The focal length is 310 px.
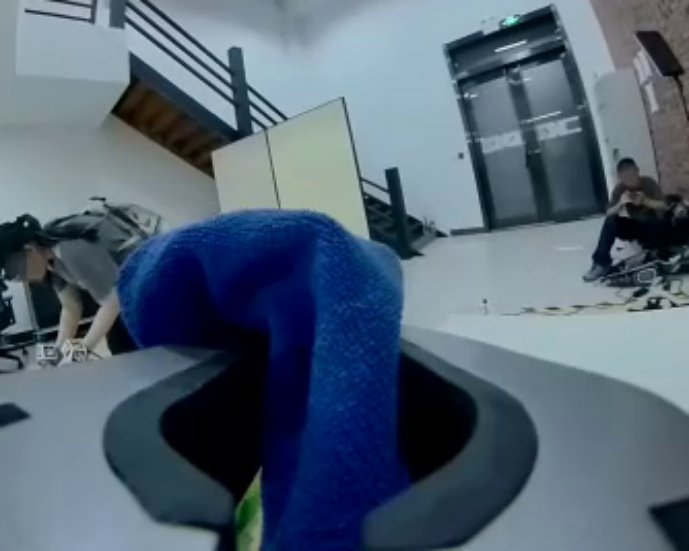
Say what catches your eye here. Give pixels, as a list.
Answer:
- cloth (304,374)

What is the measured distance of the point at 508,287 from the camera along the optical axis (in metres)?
2.675

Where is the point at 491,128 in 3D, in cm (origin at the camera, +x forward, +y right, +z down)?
(441.4, 245.7, -223.1)

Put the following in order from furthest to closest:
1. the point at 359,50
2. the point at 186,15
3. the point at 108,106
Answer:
1. the point at 359,50
2. the point at 186,15
3. the point at 108,106

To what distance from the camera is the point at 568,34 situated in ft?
10.233

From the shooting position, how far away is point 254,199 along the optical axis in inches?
115.67

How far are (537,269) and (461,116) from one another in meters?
2.990

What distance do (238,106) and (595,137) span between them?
5157mm

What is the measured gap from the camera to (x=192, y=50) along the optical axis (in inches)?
125.52

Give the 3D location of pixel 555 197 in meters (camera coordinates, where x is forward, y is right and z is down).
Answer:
(4.296, 3.321, -1.023)

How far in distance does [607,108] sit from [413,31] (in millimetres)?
3416

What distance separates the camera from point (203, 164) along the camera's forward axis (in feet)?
13.896

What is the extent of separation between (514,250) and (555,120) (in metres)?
2.253

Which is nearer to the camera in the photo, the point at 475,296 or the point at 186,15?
the point at 475,296

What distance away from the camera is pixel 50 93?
1.909 metres

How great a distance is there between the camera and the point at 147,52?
297.9 centimetres

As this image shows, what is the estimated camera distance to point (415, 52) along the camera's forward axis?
4.406 metres

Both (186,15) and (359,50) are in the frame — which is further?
(359,50)
